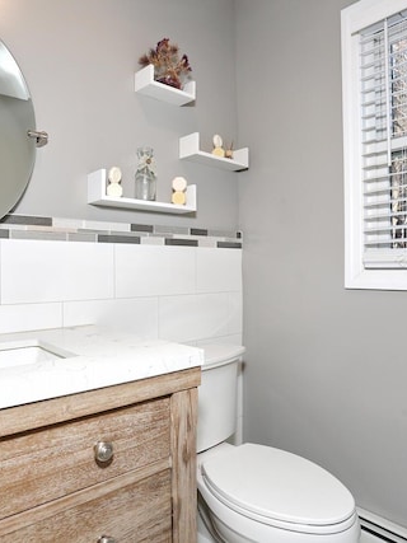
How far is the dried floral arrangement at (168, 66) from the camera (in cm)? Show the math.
Edges: (150, 48), (186, 83)
Physical size ≈ 19.7 cm
Size in the image = sqrt((186 - 150)^2 + (83 - 48)^2) = 50 px
Focal length ≈ 410 px
Distance from the camera = focal length * physical size / size in the image = 410 * 19.7 / 50 = 161.5 cm
